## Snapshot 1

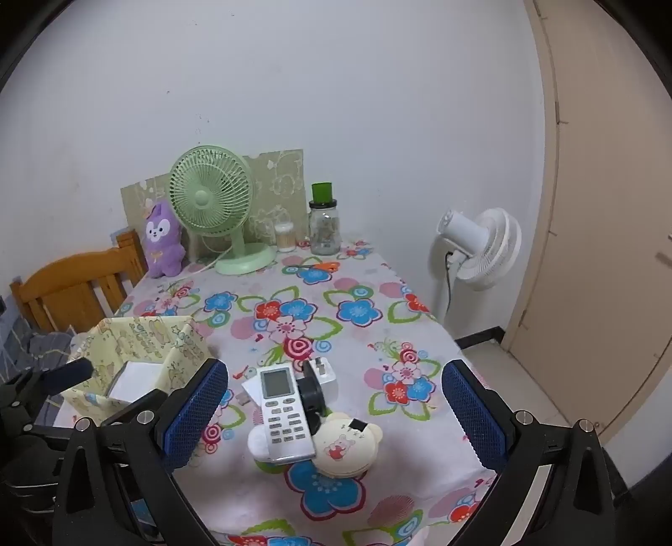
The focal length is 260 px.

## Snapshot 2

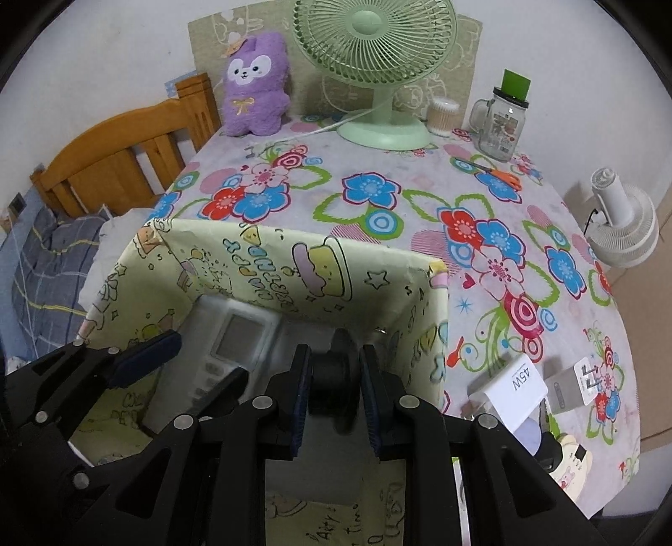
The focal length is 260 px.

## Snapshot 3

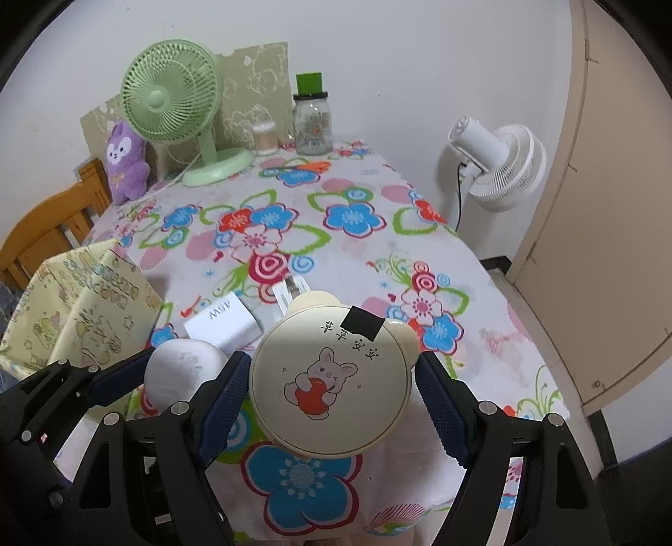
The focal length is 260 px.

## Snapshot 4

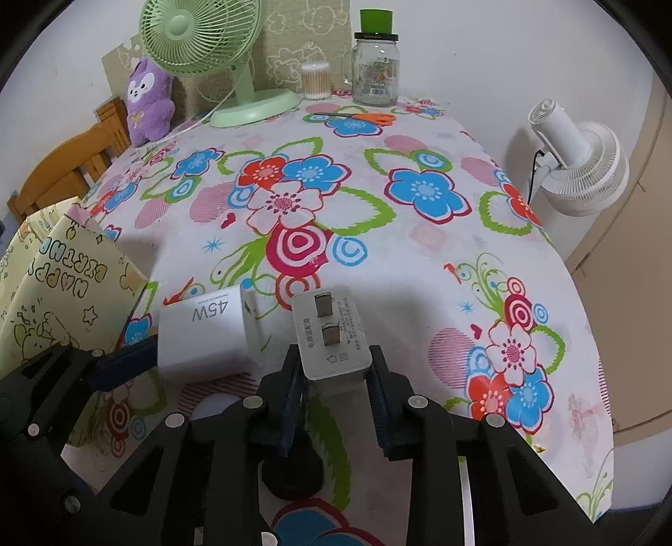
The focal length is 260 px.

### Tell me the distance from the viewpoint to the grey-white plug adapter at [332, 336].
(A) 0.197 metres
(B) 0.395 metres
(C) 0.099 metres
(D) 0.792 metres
(C)

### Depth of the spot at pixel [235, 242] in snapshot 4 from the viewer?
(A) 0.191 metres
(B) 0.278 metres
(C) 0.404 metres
(A)

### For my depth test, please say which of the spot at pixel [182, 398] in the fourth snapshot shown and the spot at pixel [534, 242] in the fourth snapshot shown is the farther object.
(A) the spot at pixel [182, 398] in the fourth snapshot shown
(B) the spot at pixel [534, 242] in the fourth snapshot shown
(B)

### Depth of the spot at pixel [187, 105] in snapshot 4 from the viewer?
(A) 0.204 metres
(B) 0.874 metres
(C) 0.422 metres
(C)

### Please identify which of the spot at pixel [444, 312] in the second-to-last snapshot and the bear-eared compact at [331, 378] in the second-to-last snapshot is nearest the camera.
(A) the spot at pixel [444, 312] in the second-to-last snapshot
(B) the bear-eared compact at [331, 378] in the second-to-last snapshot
(B)

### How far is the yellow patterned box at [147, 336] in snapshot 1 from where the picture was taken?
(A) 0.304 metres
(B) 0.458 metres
(A)

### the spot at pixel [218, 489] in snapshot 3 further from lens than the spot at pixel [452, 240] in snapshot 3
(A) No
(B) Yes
(A)

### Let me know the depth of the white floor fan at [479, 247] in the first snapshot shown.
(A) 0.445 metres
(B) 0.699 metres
(B)

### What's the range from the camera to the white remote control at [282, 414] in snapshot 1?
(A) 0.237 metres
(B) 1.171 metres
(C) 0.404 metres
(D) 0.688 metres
(A)

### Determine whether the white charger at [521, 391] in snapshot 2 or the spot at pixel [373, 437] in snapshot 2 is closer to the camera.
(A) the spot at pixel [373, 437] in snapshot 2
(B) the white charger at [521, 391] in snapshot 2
(A)

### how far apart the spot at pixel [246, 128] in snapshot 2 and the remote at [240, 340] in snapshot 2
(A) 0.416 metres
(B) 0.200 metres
(A)

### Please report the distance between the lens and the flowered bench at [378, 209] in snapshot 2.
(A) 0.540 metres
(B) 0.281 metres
(B)

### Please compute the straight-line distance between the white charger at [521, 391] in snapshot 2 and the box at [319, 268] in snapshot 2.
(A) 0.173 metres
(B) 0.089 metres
(A)

